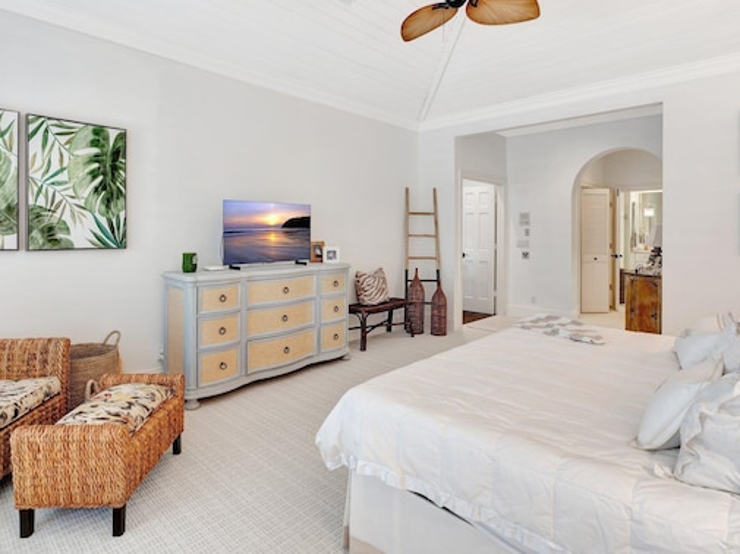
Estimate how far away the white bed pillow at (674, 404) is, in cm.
136.5
